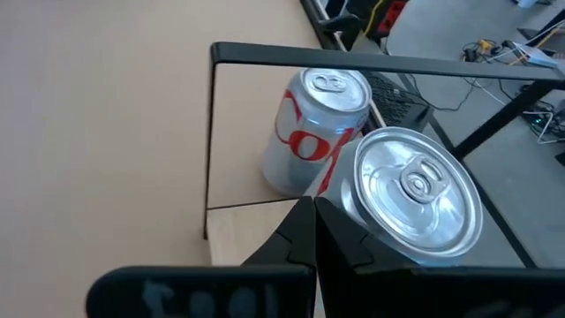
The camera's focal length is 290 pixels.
forward reach from the gripper tips to the silver beverage can at (322, 114) (cm)	9.9
Image-frame vertical shift to point the fingers at the silver beverage can at (322, 114)	up
end effector lateral offset to the silver beverage can at (322, 114) (cm; count right as positive)	1.3
